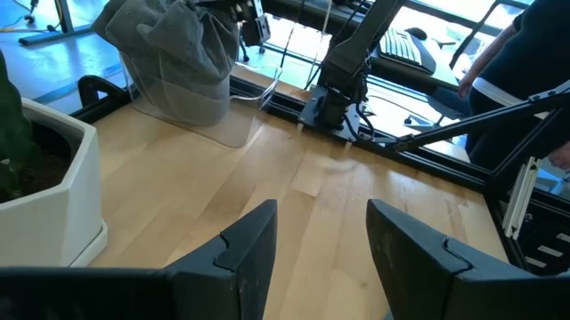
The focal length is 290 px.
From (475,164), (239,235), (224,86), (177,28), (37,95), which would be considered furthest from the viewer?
(37,95)

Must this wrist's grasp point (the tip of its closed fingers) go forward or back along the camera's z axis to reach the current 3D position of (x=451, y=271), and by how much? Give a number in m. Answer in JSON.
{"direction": "back", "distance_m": 0.052}

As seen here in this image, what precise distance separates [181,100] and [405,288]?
47.3cm

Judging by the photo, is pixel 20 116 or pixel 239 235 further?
pixel 20 116

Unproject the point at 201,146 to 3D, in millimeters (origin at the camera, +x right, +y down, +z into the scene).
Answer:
(-145, -28, 486)

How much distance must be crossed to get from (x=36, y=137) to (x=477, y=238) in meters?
0.610

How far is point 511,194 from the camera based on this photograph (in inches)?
20.92

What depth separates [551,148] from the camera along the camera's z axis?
49.6 cm

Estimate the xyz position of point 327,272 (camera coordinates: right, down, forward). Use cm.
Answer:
(5.0, 13.9, 36.4)

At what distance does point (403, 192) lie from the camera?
52.5cm

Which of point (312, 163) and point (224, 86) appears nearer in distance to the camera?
point (224, 86)

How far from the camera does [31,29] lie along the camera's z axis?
233.7 centimetres

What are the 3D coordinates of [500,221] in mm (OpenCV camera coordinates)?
(391, 109, 523)

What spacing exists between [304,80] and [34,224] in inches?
25.94

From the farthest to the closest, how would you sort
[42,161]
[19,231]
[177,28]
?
[177,28] > [42,161] > [19,231]

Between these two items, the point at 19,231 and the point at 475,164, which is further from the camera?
the point at 475,164

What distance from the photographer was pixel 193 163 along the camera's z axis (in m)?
0.452

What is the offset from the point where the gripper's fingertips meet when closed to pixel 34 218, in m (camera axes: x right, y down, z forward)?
(-0.192, 0.021, 0.095)

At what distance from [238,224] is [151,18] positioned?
0.436 m

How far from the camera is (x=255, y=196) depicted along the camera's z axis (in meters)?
0.432

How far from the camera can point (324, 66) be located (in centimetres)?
54.0

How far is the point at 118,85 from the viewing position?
532 millimetres

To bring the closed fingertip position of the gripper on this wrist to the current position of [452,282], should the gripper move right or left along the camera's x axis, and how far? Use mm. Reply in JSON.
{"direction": "right", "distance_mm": 23}

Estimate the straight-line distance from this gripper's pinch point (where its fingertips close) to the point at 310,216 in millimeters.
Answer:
324

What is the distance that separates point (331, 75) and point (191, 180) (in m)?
0.316

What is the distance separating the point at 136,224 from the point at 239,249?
333 millimetres

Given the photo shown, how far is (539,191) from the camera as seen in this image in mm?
585
